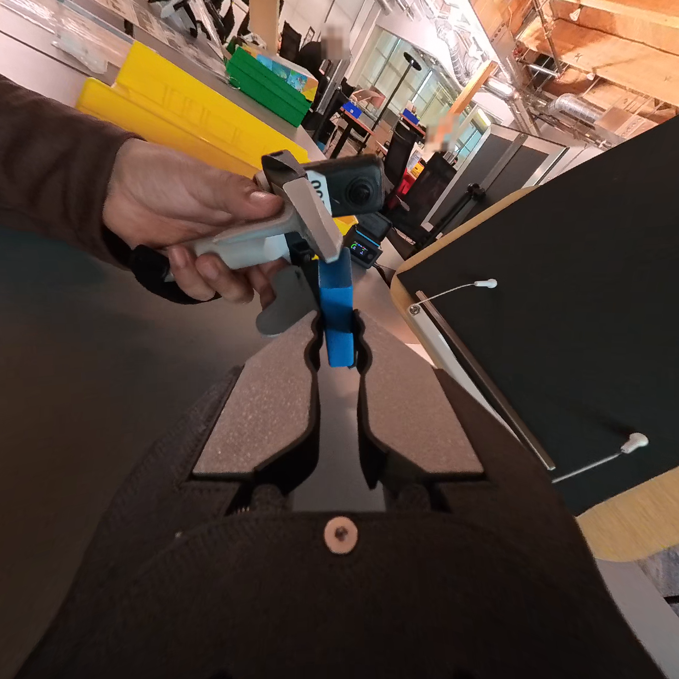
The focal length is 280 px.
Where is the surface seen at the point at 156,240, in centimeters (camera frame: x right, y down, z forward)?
(-12.7, -6.8, 19.7)

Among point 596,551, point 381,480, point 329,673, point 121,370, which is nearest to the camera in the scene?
point 329,673

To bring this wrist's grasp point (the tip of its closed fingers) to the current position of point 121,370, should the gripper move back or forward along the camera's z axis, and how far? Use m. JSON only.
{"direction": "forward", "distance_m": 0.045}

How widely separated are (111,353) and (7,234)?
0.413ft

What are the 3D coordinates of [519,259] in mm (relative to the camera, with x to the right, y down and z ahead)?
(201, -89, 319)

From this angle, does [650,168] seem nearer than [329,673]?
No

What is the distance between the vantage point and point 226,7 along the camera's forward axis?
3.405m

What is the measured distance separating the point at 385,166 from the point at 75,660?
3.102 metres

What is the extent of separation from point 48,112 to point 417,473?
28.6cm

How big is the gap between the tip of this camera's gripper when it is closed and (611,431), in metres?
0.268

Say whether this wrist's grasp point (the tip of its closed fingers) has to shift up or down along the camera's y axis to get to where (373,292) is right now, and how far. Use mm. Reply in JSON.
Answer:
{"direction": "up", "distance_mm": 72}

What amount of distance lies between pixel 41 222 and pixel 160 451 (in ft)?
0.775

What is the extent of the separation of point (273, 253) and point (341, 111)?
14.852 ft

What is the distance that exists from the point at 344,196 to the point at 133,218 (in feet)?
0.522

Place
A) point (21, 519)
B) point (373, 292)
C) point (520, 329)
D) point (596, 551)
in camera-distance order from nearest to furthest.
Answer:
point (21, 519) → point (596, 551) → point (520, 329) → point (373, 292)

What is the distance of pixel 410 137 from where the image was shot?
2.299m

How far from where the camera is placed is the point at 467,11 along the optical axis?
408.9cm

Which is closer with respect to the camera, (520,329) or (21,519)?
(21,519)

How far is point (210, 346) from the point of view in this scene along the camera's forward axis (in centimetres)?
25.2

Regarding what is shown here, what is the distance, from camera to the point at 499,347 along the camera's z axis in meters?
0.295

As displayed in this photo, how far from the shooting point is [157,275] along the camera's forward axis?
191mm

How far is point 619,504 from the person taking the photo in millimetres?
228

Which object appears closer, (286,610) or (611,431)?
(286,610)

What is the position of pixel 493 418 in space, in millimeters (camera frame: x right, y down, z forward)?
(42, 22, 78)

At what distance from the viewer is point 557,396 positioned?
0.265 meters

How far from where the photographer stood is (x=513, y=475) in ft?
0.209

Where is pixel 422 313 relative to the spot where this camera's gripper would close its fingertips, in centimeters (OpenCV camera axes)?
(9.4, -1.5, 16.6)
